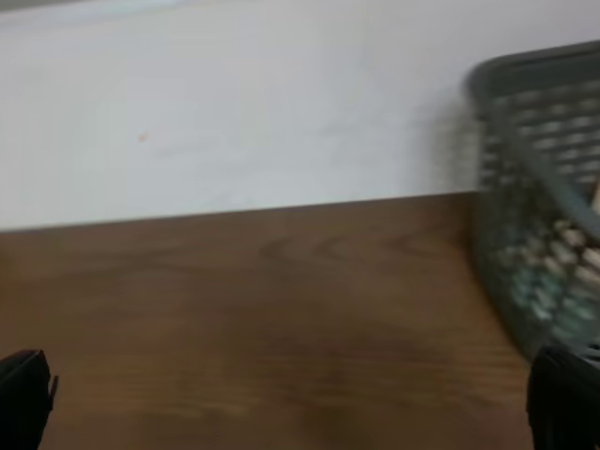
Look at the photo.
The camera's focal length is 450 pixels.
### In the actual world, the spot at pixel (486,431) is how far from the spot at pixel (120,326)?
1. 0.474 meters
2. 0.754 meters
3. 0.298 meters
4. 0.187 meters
1

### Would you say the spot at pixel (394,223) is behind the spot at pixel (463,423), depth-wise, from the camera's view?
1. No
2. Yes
2

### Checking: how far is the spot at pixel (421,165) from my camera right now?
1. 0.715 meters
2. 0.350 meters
1

